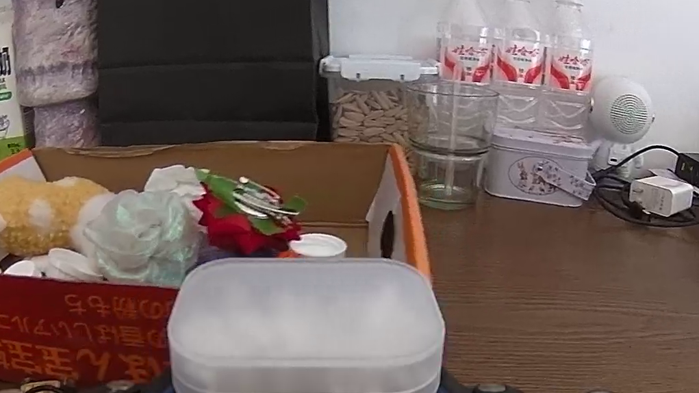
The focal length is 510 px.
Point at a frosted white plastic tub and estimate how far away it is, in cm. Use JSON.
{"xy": [306, 365], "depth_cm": 9.4}
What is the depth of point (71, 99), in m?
0.550
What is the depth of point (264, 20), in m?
0.477
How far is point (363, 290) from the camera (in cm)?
10.7
